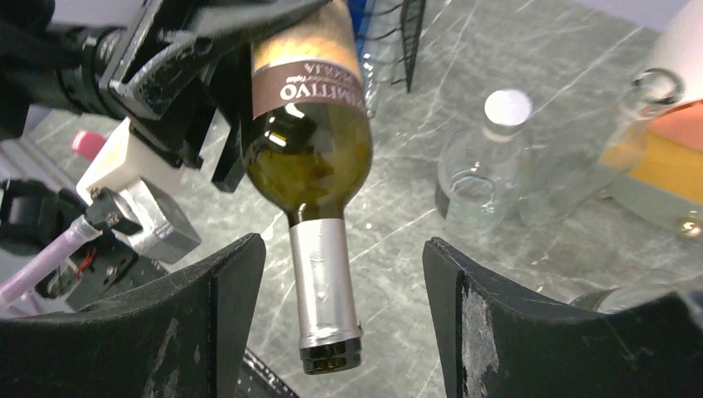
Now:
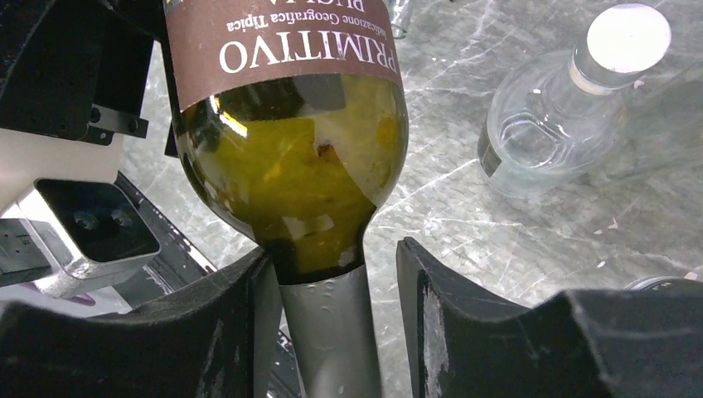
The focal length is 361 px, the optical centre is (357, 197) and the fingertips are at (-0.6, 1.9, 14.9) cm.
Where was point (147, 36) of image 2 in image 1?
[213, 107]
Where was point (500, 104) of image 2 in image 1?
[446, 159]
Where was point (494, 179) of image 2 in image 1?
[449, 222]
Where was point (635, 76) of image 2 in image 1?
[517, 128]
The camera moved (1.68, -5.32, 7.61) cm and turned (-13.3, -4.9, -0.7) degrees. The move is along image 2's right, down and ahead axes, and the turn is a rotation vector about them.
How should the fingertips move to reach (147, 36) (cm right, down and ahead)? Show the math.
Match in image 1: (213, 107)
Lens distortion: small
Corrected for the turn = (213, 107) rotated by (13.3, 4.9, 0.7) degrees = (238, 13)
Disparity in x = 238 - 147 = 91 px
Pixels from centre = 238 - 357 = -119 px
Depth = (focal length * move right - pixels from centre * move ahead) / disparity = (361 * 1.68 - (-119) * 7.61) / 91 = (606.48 - (-905.59)) / 91 = 1512.07 / 91 = 16.6 cm
Right of the camera: about -9.8 cm
Down from the camera: about -7.5 cm
Offset = (right, down, depth) - fingertips = (-9.8, -7.5, 16.6) - (-0.6, 1.9, 14.9) = (-9.2, -9.4, 1.7) cm
Between the fingers? no
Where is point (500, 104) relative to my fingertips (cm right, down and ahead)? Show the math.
Match in image 1: (446, 159)
Lens distortion: small
Corrected for the turn = (446, 159) rotated by (13.3, 4.9, 0.7) degrees = (487, 70)
Disparity in y = 70 - 104 = -34 px
Pixels from centre = 70 - 197 = -127 px
Depth = (focal length * move down - pixels from centre * move ahead) / disparity = (361 * (-5.32) - (-127) * 7.61) / (-34) = (-1920.52 - (-966.47)) / (-34) = -954.05 / (-34) = 28.1 cm
Right of the camera = (x - centre x) * depth / focal length = (500 - 357) * 28.1 / 361 = 11.1 cm
Down from the camera = (y - centre y) * depth / focal length = (104 - 197) * 28.1 / 361 = -7.2 cm
Offset = (right, down, depth) - fingertips = (11.1, -7.2, 28.1) - (-0.6, 1.9, 14.9) = (11.7, -9.1, 13.2) cm
Between the fingers? no
